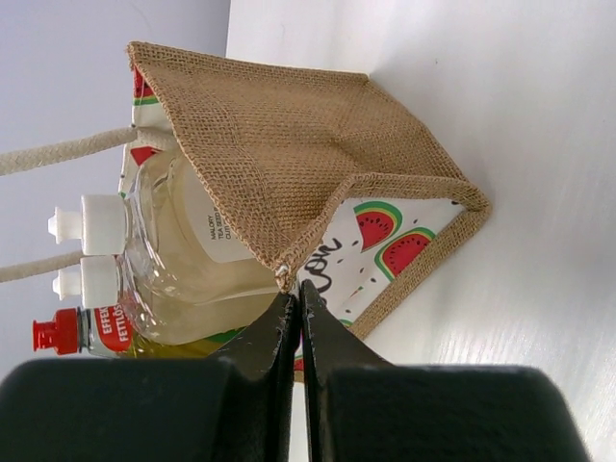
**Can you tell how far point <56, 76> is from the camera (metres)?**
0.494

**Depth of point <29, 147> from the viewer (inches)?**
19.8

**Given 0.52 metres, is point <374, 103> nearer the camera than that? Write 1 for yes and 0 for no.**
1

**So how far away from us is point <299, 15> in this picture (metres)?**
0.345

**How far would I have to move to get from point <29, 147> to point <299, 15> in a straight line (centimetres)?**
41.0

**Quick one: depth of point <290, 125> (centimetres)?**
17.1

